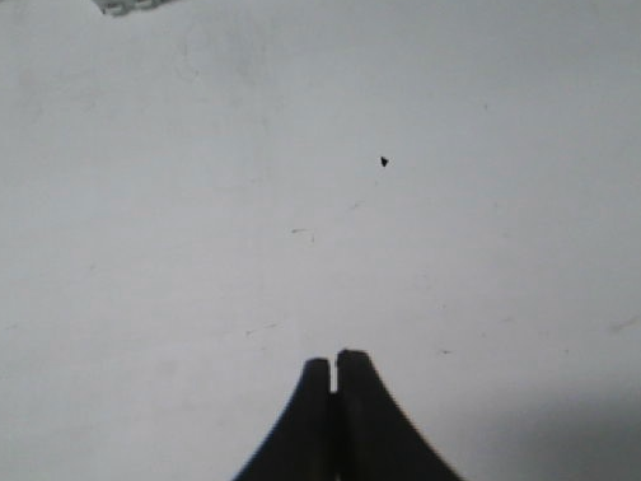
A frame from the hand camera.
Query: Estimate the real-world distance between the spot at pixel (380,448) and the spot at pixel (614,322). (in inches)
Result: 10
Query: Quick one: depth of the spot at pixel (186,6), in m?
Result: 0.36
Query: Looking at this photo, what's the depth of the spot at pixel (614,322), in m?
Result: 0.29
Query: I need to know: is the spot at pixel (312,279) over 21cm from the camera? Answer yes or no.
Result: Yes.
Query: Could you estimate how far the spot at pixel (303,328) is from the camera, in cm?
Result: 31
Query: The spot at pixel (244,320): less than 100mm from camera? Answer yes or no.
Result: No.
